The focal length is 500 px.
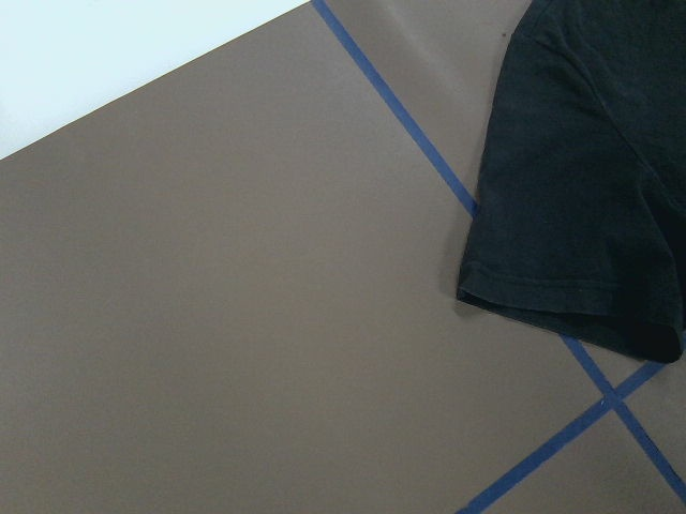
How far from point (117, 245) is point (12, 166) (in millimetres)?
106

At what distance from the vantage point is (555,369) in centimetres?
36.6

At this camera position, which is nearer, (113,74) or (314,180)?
(314,180)

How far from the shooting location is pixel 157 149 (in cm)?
38.9

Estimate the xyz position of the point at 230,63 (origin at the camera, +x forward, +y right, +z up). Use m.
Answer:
(0.410, -0.092, 0.162)

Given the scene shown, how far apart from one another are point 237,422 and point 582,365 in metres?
0.253

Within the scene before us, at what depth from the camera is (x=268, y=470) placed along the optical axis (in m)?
0.339

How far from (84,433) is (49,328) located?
7.8cm

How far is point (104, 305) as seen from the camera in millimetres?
359

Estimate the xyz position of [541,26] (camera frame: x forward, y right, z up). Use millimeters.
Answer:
(428, 170, 201)

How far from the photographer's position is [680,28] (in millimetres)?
442

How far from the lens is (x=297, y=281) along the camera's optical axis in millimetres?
371

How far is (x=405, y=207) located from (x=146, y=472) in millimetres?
264

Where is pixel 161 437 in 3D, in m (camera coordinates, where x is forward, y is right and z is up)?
(0.341, -0.124, -0.121)

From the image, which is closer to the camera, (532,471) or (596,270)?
(532,471)

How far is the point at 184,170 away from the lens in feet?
1.268

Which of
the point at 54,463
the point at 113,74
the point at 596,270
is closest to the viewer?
the point at 54,463

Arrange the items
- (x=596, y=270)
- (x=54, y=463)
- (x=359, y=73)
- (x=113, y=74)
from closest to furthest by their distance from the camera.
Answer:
(x=54, y=463) < (x=596, y=270) < (x=359, y=73) < (x=113, y=74)

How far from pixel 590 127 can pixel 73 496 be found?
1.553 ft

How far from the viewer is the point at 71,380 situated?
0.346 metres

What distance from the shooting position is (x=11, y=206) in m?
0.373

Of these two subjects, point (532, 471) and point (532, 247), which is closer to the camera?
point (532, 471)
